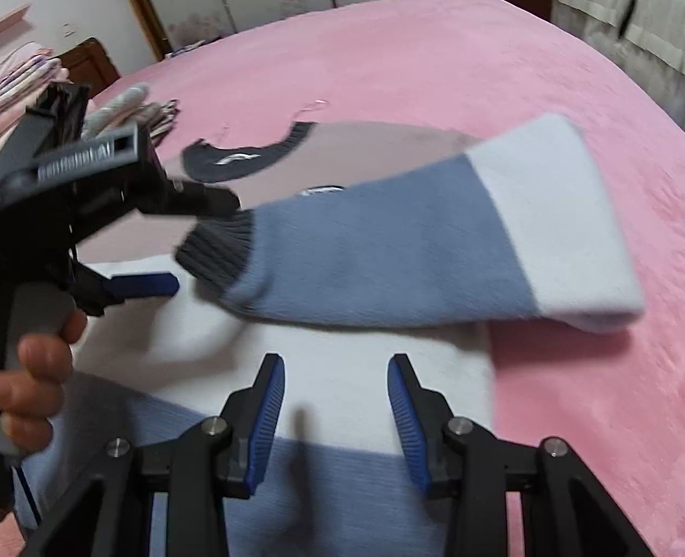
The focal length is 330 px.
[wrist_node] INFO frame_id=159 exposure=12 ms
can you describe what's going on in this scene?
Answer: a long-sleeved top in blue, white and a pinkish grey is laid out on a pink fuzzy surface, and a handheld black gripper on the left is at the cuff of one sleeve, which is folded across. two black jaws with blue pads point in from the bottom, and there's a pile of folded fabric in the background.
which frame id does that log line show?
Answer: frame id 159
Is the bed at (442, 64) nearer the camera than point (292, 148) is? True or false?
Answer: false
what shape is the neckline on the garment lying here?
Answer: it's a rounded, curved neckline.
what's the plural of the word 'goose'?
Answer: the plural of 'goose' is 'geese'.
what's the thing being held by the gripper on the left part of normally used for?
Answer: it's a piece of clothing, worn to cover the body and keep warm.
